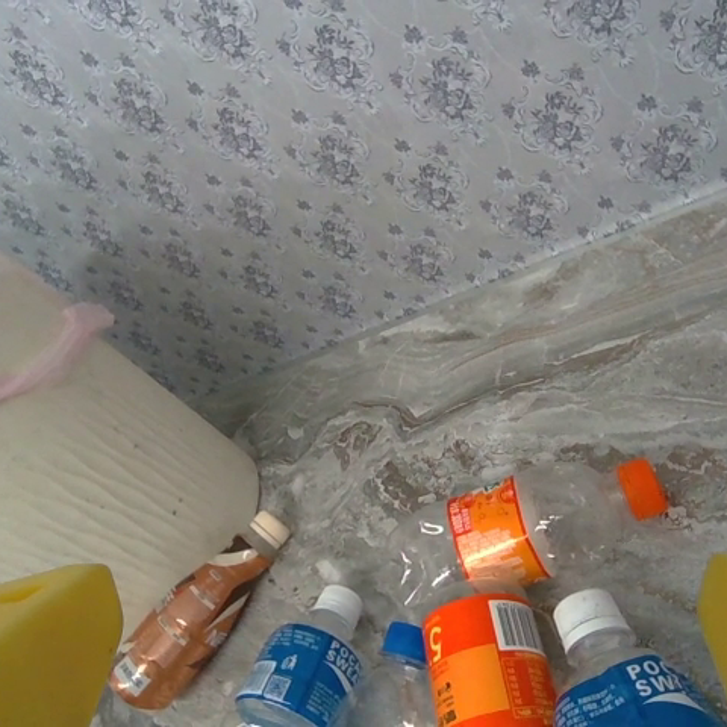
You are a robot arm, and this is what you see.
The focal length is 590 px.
What's the distance from my viewpoint to the pink bag at (23,356), in centimeters? 41.2 cm
can u tell if the pink bag at (23,356) is left or right of gripper left
